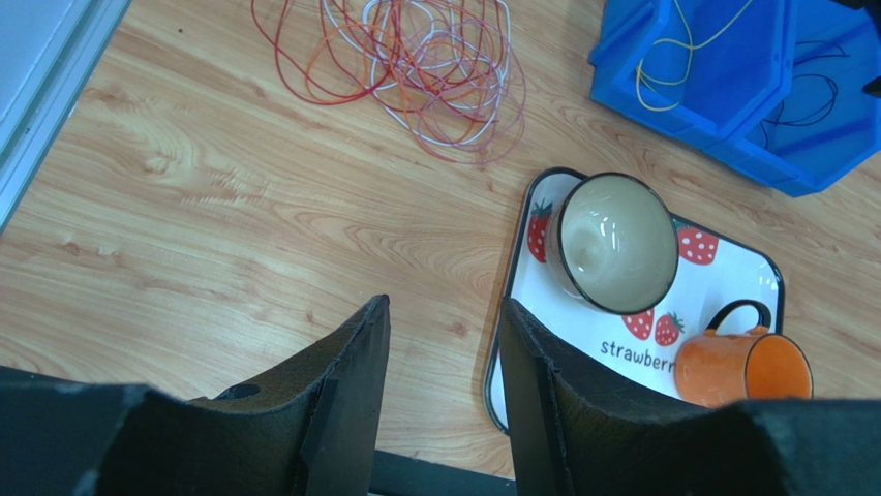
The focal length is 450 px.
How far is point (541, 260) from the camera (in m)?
0.441
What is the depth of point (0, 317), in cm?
30.2
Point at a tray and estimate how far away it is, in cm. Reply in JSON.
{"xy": [732, 274], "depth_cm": 51.9}
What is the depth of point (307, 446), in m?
0.061
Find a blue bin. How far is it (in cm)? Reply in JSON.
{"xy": [735, 88], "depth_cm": 47.1}
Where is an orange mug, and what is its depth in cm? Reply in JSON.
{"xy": [735, 367], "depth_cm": 40.5}
